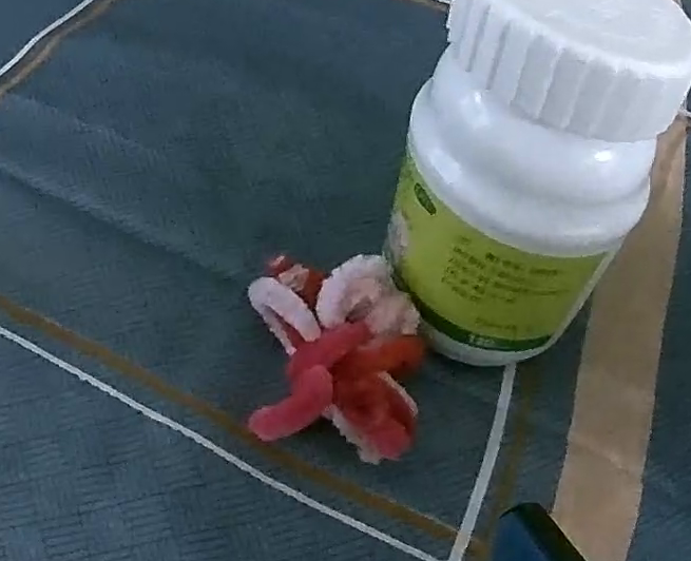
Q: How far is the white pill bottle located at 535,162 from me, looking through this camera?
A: 12.0cm
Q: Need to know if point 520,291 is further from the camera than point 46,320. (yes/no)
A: No
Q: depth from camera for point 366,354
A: 15.2cm
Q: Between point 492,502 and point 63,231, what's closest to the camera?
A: Point 492,502
